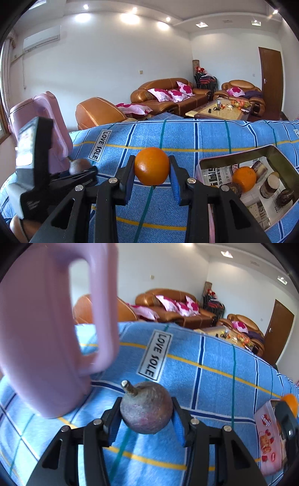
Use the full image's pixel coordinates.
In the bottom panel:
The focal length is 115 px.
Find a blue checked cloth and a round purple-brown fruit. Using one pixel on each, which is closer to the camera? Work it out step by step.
Blue checked cloth: pixel (215, 385), depth ≈ 16.4 cm
Round purple-brown fruit: pixel (147, 411), depth ≈ 8.2 cm
Comparison: 8.2 < 16.4
Closer: round purple-brown fruit
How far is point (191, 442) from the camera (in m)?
0.063
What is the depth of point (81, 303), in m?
0.858
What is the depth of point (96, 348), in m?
0.213
